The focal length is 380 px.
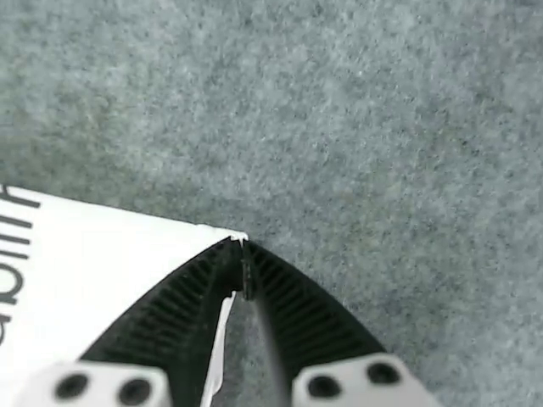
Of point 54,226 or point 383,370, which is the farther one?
point 54,226

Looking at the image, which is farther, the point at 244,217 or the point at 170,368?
the point at 244,217

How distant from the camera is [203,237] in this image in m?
0.142

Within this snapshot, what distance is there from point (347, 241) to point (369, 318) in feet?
0.115

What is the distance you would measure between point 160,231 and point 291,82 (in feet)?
0.231

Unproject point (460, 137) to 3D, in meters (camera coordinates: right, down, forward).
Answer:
(0.073, -0.023, 0.146)

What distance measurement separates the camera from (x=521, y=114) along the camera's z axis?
0.147m

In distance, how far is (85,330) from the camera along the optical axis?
0.143m

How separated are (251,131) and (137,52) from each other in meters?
0.045

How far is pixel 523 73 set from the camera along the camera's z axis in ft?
0.468

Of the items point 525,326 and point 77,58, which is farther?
point 525,326

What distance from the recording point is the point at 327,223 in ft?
0.484

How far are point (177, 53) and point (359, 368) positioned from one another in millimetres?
108

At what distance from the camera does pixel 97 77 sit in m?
0.127

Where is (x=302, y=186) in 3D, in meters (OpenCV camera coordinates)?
(0.014, -0.005, 0.143)

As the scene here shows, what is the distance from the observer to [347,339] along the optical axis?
0.088 m

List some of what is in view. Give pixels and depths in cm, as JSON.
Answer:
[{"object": "white shirt", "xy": [103, 255], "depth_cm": 13.9}]

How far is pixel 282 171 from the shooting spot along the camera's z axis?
0.141m
